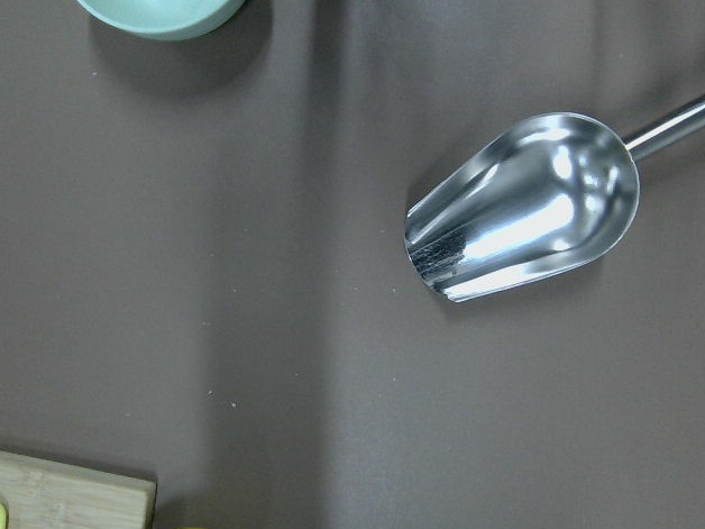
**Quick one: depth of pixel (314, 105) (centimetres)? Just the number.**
36.4

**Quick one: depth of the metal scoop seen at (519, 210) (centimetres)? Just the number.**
33.7

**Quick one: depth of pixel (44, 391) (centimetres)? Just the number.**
38.1

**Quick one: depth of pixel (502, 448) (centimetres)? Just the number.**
36.1

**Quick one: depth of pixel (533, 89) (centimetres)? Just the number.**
35.5

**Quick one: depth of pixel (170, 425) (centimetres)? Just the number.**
37.6

